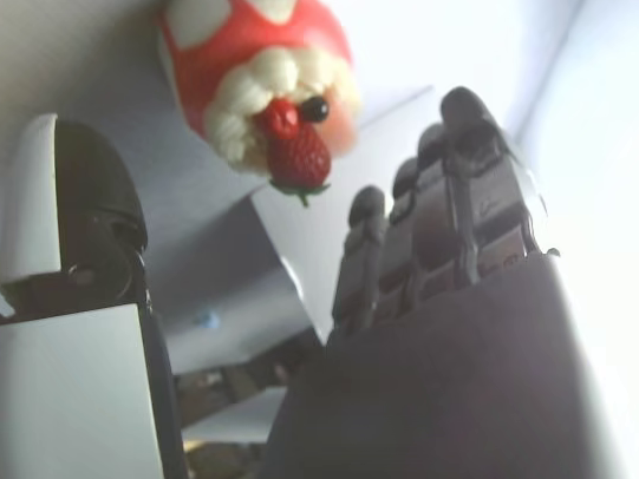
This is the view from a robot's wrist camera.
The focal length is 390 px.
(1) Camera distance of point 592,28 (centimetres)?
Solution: 24.3cm
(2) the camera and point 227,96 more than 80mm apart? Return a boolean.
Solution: True
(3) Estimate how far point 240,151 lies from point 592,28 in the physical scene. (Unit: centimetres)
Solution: 25.9cm
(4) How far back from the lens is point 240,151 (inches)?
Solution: 5.4in
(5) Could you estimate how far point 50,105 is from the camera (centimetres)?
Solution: 14.9cm
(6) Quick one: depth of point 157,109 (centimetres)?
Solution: 17.1cm
